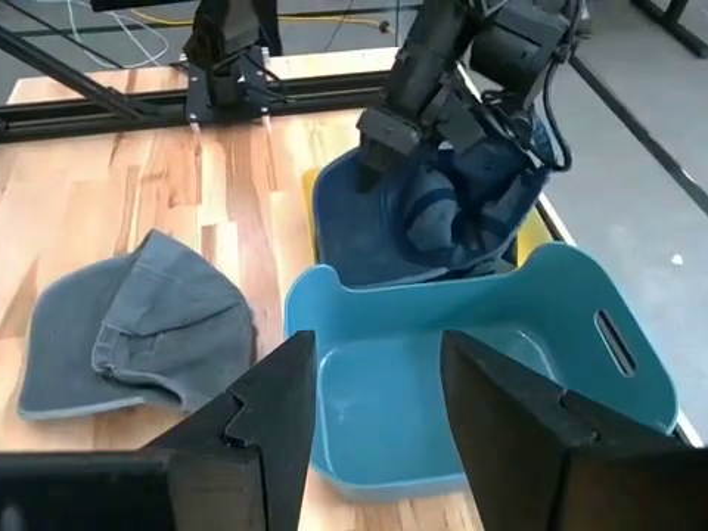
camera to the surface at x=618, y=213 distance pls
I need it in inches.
74.1 inches
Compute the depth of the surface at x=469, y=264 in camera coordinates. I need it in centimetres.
47.9 centimetres
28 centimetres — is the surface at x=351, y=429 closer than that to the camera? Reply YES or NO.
NO
